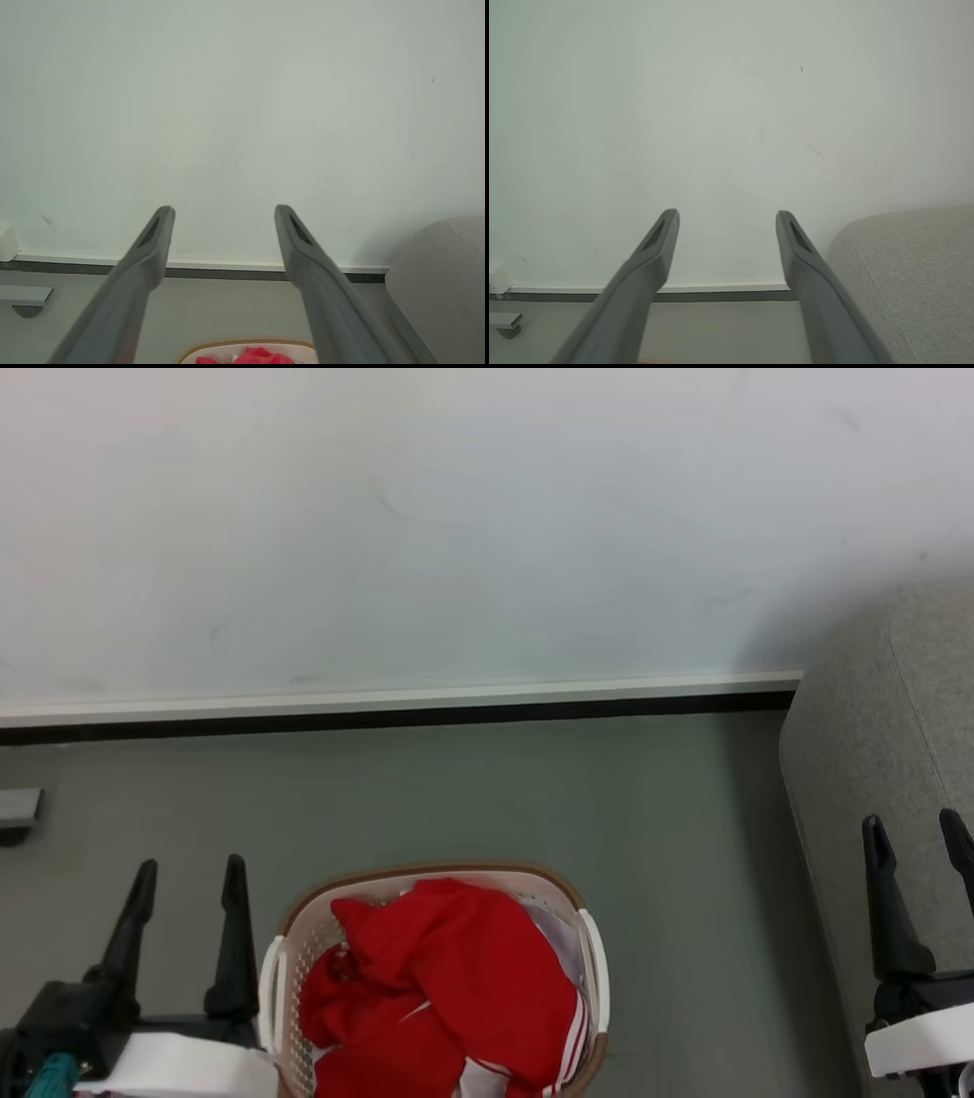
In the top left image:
The z-distance from the camera to the seat @ x=476, y=284 is 0.452 metres.
The z-distance from the camera to the surface at x=467, y=191 is 0.698 metres.
The z-distance from the camera to the surface at x=240, y=336 is 0.565 metres.
The z-distance from the camera to the surface at x=246, y=13 is 0.425 metres.
The z-distance from the camera to the surface at x=442, y=230 is 0.548 metres.
